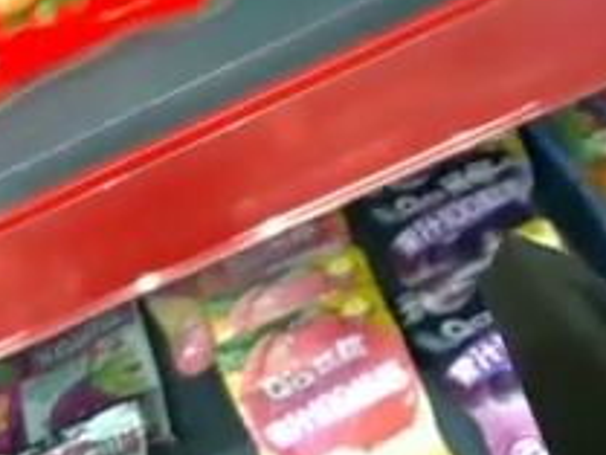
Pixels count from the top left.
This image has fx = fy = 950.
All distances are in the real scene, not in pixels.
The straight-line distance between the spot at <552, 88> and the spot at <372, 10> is 5.3 centimetres.
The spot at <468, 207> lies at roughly 68.5 centimetres from the camera.
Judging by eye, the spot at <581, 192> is 66.5 centimetres from the camera.
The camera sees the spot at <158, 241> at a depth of 26.3 centimetres.
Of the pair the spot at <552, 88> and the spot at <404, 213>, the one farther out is the spot at <404, 213>.
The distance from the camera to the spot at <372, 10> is 26.1 centimetres.
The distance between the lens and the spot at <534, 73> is 27.4 centimetres.
